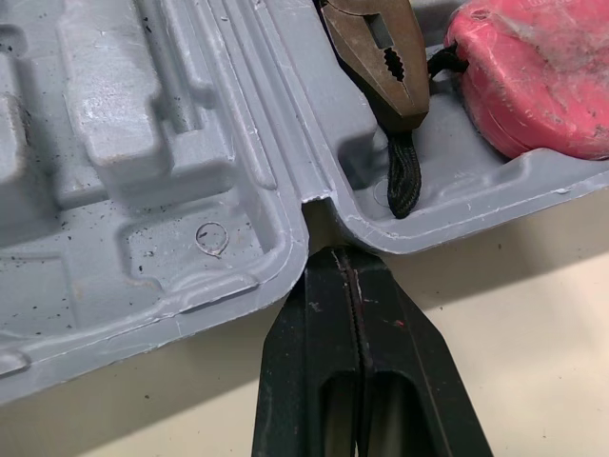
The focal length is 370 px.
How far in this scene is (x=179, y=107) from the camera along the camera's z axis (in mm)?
96

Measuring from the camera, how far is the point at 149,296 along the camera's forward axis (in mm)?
84

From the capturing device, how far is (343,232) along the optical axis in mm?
85

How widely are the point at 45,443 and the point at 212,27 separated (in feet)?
0.35

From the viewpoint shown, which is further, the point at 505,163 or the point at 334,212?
the point at 505,163

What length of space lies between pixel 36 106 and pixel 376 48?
0.295ft

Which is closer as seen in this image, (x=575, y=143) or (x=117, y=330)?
(x=117, y=330)

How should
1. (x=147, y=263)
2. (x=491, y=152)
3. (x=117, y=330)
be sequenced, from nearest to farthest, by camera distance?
(x=117, y=330)
(x=147, y=263)
(x=491, y=152)

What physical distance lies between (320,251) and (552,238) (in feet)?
0.24

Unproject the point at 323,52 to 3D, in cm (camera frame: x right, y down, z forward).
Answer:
(0.5, -4.8, 10.1)

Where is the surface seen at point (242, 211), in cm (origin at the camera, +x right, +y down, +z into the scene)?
(-1.6, -0.4, 9.5)

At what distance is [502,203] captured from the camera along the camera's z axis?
8.9cm

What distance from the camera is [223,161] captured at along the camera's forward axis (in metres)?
0.09

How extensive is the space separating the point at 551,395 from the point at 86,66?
14.6 cm

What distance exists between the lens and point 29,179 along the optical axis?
0.268ft

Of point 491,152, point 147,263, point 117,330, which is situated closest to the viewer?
point 117,330

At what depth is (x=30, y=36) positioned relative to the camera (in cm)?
9.7

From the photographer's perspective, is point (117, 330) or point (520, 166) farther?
point (520, 166)

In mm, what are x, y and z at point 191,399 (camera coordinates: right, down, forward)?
(-27, 39, 86)

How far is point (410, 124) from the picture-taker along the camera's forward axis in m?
0.10

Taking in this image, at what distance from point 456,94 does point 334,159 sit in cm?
5.5

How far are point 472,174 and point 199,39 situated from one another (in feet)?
0.27

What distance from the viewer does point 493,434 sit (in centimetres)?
9.3
